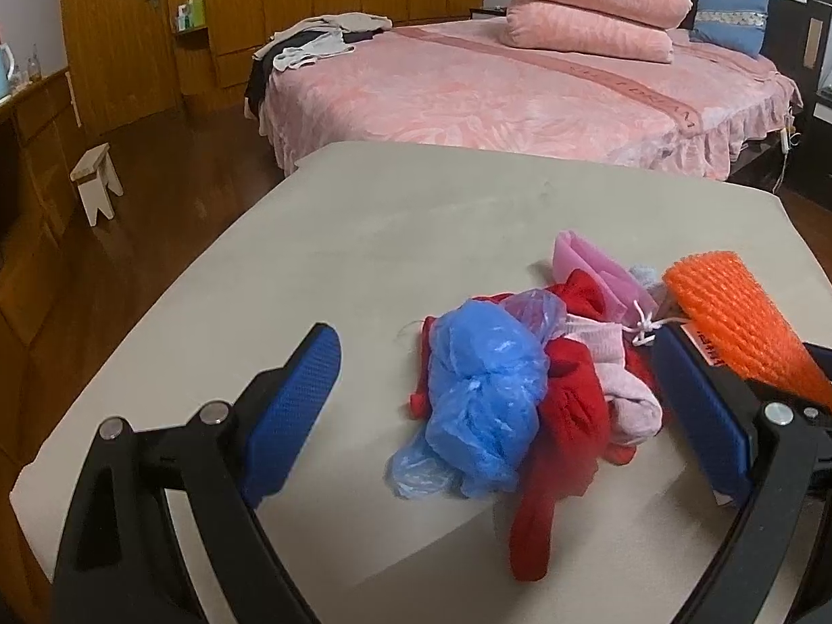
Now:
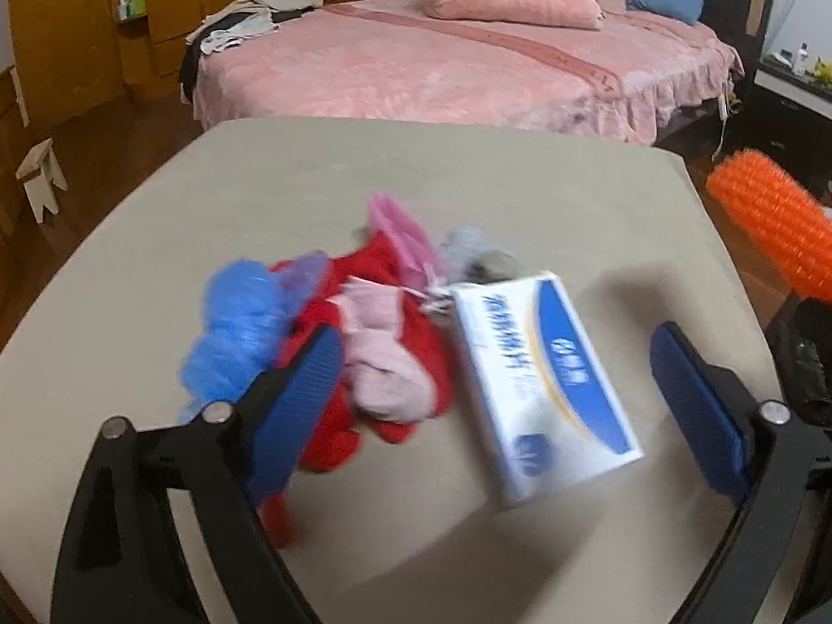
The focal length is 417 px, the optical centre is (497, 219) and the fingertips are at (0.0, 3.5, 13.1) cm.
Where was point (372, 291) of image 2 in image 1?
[598, 328]
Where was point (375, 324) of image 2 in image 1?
[609, 358]
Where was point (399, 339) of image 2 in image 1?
[629, 371]
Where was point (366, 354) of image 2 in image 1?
[613, 386]
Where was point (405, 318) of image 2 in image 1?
[625, 352]
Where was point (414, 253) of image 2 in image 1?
[616, 290]
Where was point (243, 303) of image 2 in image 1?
[509, 348]
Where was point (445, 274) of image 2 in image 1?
[649, 309]
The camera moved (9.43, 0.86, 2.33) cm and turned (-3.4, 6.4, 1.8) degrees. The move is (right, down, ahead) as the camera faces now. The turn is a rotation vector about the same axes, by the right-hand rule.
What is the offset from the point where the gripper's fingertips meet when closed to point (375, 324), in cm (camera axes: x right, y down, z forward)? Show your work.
In image 1: (609, 358)
Lens distortion: too large to triangulate
Estimated depth ~ 19.1 cm
Right of the camera ~ -5.9 cm
Down from the camera ~ 5.1 cm
Offset = (right, down, depth) - fingertips = (-5.9, 5.1, 19.1) - (0.0, 3.5, 13.1) = (-5.9, 1.6, 6.0) cm
Between the fingers? no
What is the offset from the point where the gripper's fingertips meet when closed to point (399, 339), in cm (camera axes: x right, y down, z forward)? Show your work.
In image 1: (629, 371)
Lens distortion: too large to triangulate
Estimated depth ~ 19.2 cm
Right of the camera ~ -4.8 cm
Down from the camera ~ 5.8 cm
Offset = (right, down, depth) - fingertips = (-4.8, 5.8, 19.2) - (0.0, 3.5, 13.1) = (-4.8, 2.3, 6.1) cm
Between the fingers? no
